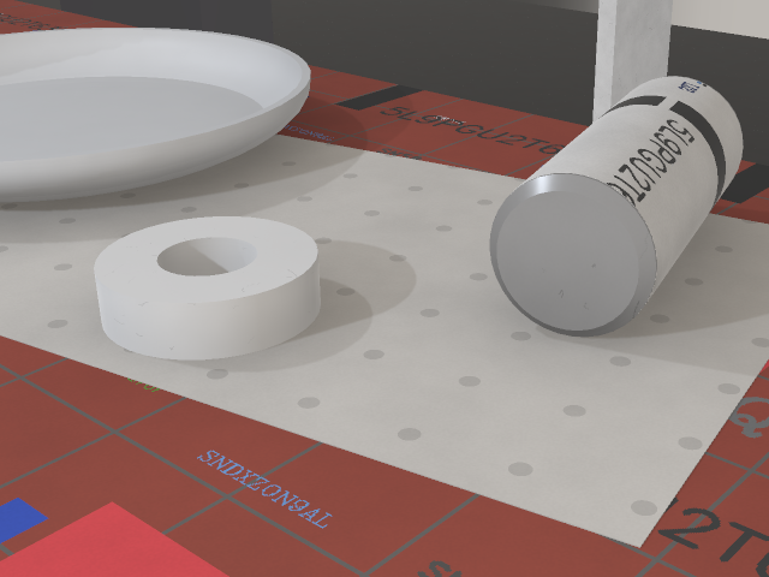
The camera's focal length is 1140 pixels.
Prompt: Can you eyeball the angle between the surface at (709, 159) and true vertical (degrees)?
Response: 25 degrees

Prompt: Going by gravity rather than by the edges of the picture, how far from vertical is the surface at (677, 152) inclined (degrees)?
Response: 49 degrees

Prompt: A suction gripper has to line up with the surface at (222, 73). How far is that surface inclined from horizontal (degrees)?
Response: 34 degrees

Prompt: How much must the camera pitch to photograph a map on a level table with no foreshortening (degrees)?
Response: 65 degrees

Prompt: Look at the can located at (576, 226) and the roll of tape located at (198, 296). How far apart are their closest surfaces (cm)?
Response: 5.6 centimetres

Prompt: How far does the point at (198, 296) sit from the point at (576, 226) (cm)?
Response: 11.4 centimetres

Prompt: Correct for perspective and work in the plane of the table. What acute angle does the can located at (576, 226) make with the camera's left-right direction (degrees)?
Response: 63 degrees

